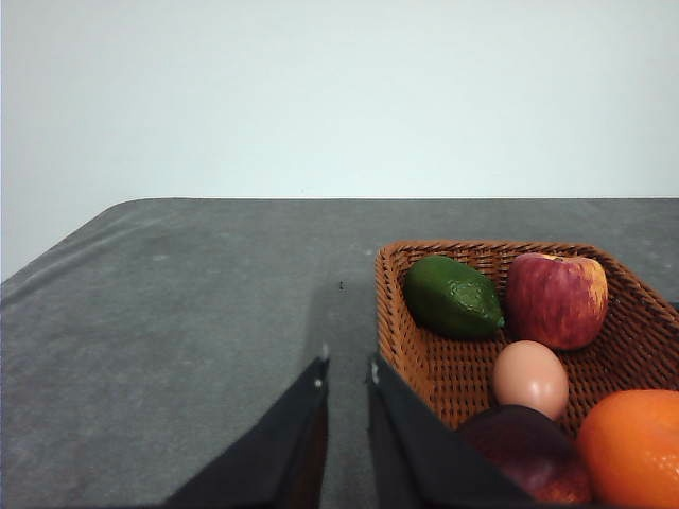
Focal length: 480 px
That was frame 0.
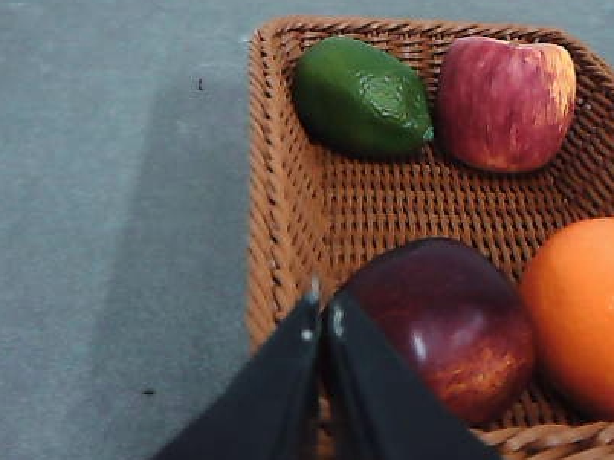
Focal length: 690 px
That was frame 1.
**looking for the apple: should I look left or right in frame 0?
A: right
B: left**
A

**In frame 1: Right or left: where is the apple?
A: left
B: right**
B

